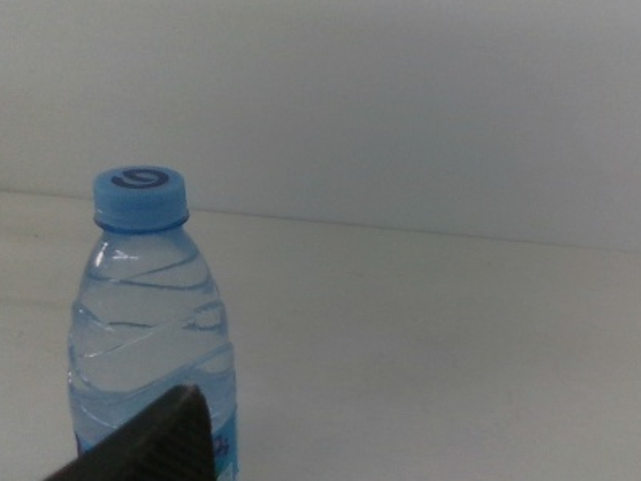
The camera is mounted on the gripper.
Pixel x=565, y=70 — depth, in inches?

22.7 in.

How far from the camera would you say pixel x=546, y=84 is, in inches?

23.0 in.

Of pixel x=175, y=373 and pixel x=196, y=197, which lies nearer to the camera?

Pixel x=175, y=373.

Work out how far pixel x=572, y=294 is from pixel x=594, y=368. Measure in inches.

4.1 in.

